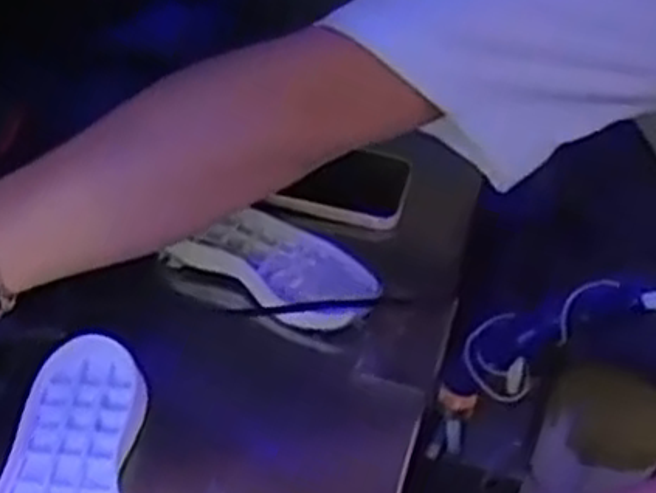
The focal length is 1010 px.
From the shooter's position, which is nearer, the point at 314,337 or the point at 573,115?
the point at 573,115

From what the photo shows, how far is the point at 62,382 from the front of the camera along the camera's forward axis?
23.56 inches

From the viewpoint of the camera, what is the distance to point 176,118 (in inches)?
20.11

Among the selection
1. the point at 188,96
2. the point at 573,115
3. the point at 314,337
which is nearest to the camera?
the point at 188,96

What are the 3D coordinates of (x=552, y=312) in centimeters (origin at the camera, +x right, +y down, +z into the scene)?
(11.6, 3.5, 54.4)

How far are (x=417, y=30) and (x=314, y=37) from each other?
5.5 cm

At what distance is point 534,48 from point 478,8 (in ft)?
0.128

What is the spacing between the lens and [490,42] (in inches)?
21.57

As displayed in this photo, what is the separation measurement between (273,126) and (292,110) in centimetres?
1.2

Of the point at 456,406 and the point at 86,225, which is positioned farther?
the point at 456,406

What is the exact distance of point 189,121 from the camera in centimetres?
51.3

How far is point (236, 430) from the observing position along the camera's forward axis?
750 millimetres

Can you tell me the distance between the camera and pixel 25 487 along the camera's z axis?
0.538m

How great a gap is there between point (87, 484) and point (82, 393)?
67mm

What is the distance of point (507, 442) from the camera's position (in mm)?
671

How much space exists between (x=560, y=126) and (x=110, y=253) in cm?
26.8

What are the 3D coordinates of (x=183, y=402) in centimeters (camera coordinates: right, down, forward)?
(-10.8, 11.7, 74.5)

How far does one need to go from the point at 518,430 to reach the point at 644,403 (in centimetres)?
8.2

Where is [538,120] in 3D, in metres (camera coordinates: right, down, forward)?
(0.119, -0.072, 0.594)

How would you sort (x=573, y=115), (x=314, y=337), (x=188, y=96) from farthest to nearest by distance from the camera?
(x=314, y=337), (x=573, y=115), (x=188, y=96)

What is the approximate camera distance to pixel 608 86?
23.27 inches

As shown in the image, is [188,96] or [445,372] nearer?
[188,96]

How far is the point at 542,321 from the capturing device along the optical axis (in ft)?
1.793
